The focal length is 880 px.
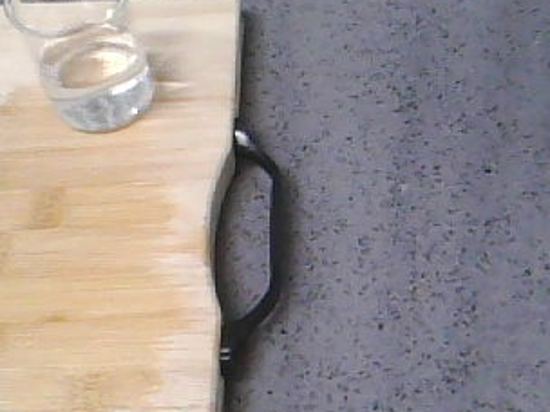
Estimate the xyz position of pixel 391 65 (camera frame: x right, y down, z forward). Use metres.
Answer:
(0.054, -0.064, 0.403)

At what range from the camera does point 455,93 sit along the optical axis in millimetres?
389

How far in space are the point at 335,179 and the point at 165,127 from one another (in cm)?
7.4

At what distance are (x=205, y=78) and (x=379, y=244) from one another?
0.11 meters

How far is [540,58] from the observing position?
0.40 meters

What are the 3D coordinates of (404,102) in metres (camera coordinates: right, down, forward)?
(0.057, -0.046, 0.389)

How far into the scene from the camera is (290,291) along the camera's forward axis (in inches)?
13.19

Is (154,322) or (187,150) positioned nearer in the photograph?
(154,322)

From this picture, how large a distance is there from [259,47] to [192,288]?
0.14 meters

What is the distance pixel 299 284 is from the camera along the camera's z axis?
1.106 ft

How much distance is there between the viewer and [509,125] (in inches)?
14.73

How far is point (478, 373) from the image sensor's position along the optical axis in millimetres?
309

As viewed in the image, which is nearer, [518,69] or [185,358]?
[185,358]

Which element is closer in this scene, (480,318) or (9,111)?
(480,318)

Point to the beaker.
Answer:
(80, 44)

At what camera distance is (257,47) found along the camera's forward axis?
42.0 cm

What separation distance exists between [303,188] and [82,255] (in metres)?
0.09

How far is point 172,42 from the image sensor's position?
40.2 centimetres
